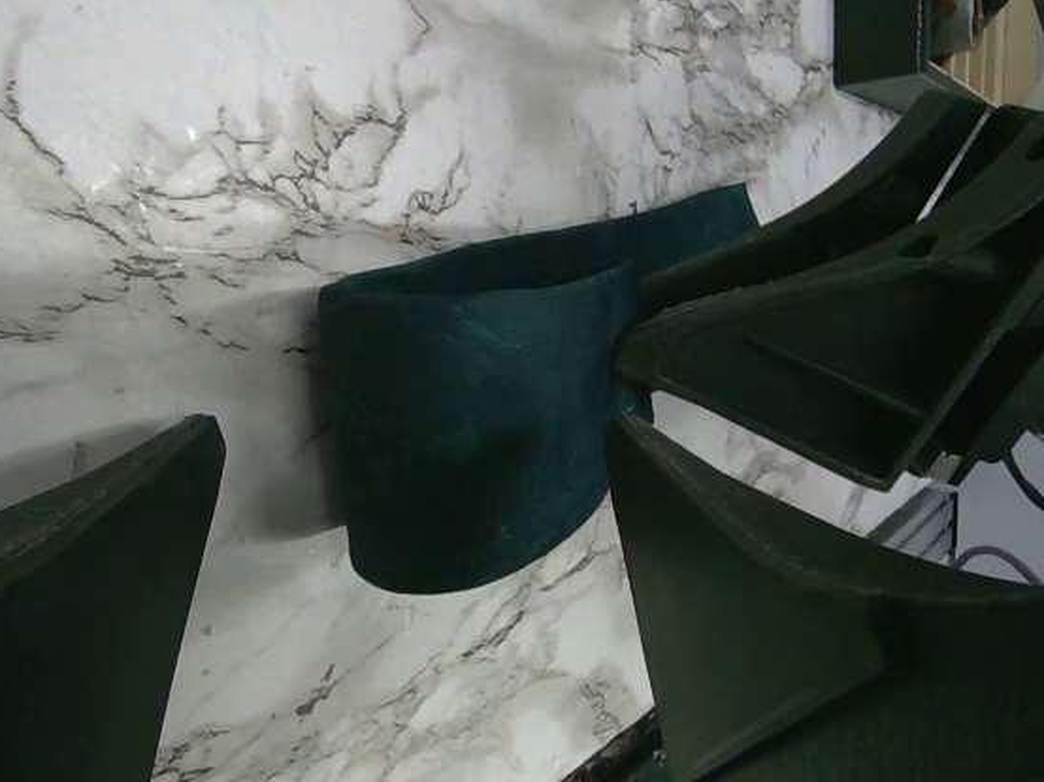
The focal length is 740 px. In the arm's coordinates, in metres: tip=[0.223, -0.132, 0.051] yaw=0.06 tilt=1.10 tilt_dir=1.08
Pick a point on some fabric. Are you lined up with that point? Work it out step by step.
Fabric: at (475, 396)
Going straight down, the gripper lands at: (413, 432)
Gap right in the image ≈ 0.007 m
Gap up in the image ≈ 0.008 m
Image right, in the arm's axes = (cos(yaw), sin(yaw)) = (cos(0.06), sin(0.06)) = (0.998, 0.060)
Image up, in the arm's axes = (-sin(yaw), cos(yaw)) = (-0.060, 0.998)
Move = gap right × image right + gap up × image up = 0.007 × (0.998, 0.060) + 0.008 × (-0.060, 0.998) = (0.007, 0.008) m
Target = tip + move = (0.223, -0.132) + (0.007, 0.008) = (0.230, -0.124) m
Length of the move = √(0.007² + 0.008²) = 0.011 m
Lined up (within 0.02 m)? 0.011 < 0.02, so yes
